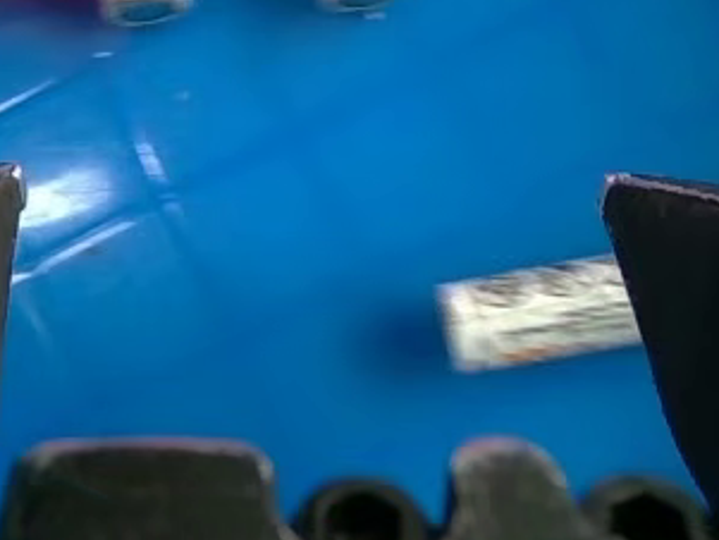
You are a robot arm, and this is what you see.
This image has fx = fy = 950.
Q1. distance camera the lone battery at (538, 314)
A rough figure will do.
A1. ~0.14 metres

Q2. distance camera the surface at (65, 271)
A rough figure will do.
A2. ~0.15 metres

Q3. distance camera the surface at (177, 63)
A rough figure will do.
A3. ~0.16 metres

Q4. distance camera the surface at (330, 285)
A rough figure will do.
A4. ~0.15 metres

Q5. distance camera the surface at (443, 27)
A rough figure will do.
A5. ~0.16 metres

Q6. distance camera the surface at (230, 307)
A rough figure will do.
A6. ~0.15 metres

